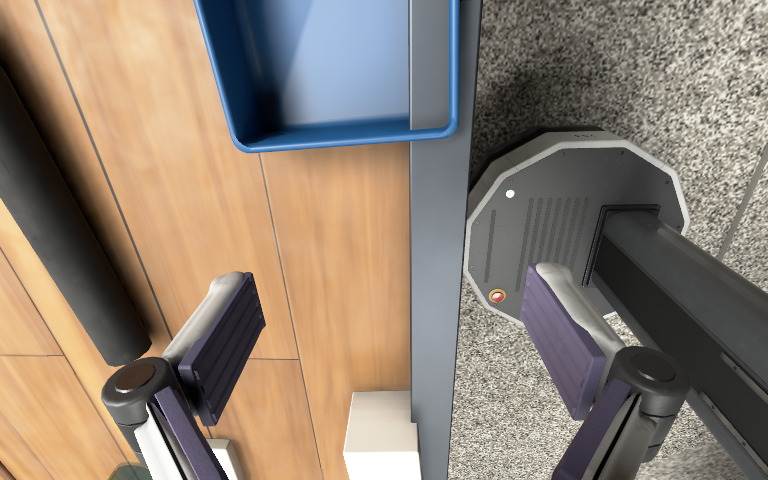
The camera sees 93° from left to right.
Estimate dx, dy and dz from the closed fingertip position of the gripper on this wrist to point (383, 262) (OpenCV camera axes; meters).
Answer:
(-0.003, 0.000, 0.185)

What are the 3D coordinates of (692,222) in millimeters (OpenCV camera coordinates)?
(985, -56, 1167)

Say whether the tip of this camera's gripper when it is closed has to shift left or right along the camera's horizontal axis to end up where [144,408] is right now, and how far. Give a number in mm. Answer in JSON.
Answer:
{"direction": "left", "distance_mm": 58}

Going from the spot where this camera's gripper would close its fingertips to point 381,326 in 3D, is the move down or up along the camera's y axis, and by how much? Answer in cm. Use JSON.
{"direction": "down", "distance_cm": 6.4}

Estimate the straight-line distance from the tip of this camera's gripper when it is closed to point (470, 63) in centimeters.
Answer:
14.8

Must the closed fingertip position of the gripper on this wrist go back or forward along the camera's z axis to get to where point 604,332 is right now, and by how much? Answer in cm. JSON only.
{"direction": "back", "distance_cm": 4.0}

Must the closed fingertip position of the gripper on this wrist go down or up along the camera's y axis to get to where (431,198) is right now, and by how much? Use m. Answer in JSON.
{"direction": "up", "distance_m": 0.048}

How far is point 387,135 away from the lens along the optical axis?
221 mm

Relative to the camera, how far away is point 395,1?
0.741 ft

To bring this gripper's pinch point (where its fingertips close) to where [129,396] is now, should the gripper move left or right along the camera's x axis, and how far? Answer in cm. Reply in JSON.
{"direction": "left", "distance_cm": 6.0}

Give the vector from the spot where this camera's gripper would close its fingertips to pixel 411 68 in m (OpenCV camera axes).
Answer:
(0.014, -0.119, 0.076)

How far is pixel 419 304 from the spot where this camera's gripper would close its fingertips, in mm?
159

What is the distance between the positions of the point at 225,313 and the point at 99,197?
27.9cm

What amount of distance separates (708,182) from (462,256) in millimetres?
1261

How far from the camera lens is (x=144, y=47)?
251 millimetres

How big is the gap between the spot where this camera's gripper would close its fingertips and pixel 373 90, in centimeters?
16.8

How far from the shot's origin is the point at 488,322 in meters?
1.40

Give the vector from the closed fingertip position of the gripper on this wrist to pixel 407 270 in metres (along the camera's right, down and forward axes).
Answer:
(0.019, 0.007, 0.187)

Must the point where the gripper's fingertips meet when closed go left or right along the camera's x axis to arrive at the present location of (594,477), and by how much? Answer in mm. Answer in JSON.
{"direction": "right", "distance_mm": 35}

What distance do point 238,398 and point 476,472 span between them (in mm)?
1855
